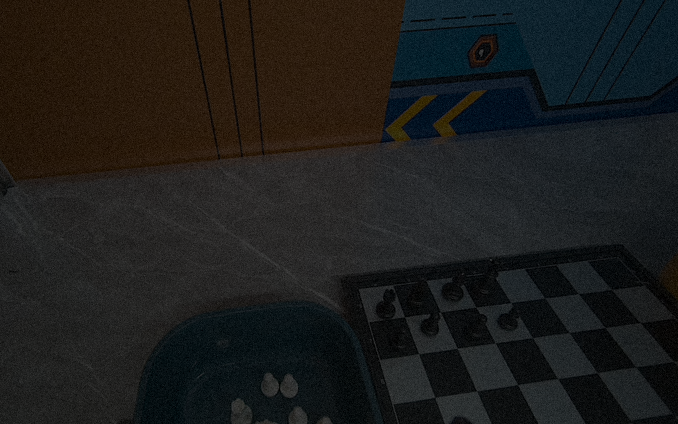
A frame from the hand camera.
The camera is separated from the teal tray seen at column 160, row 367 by 23.8 cm.
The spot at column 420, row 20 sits 50.8 cm from the camera.
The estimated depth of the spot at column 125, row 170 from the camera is 48.4 cm.
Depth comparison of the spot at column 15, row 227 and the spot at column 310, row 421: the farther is the spot at column 15, row 227.
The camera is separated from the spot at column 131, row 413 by 26.1 cm.
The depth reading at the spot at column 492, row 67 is 58.4 cm.
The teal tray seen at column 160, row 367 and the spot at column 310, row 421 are 12.8 cm apart.
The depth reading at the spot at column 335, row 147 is 59.2 cm.
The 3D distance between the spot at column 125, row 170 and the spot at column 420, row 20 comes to 46.6 cm.
